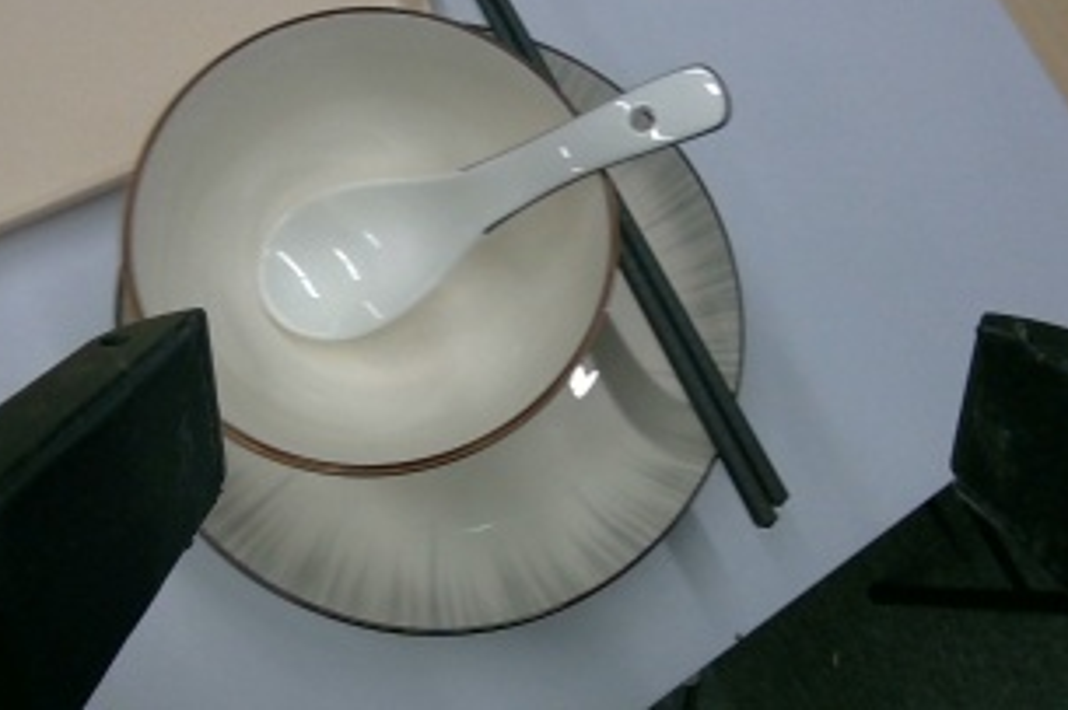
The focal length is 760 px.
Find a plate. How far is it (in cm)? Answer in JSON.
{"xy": [516, 547], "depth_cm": 22.5}
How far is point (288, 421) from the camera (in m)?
0.202
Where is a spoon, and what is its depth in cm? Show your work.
Pixel: (460, 204)
Edges: (267, 300), (723, 93)
Apparent span = sqrt((723 - 267)**2 + (300 - 93)**2) = 501 px
Physical span ~ 13.4 cm
Distance = focal length * physical span / apparent span = 760 * 13.4 / 501 = 20.3 cm
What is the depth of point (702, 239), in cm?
24.6
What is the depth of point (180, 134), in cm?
18.0
